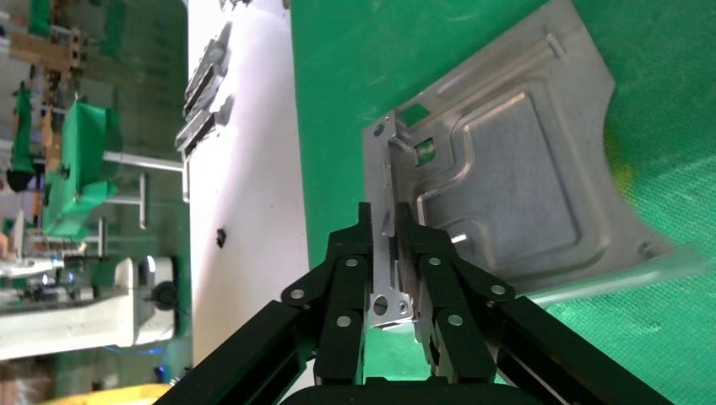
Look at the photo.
Query: Guess how far the plate @ (x=507, y=186) is from the lens. Measure in metres.
Result: 0.167 m
Query: Camera distance of the point at (x=212, y=305) (metres)?
Result: 0.599 m
Query: How far does the point at (x=541, y=259) sit from the point at (x=584, y=143) (metres)?
Result: 0.051 m
Query: Along the viewing direction, how far away is the point at (x=593, y=43) (metres)?
Result: 0.153 m
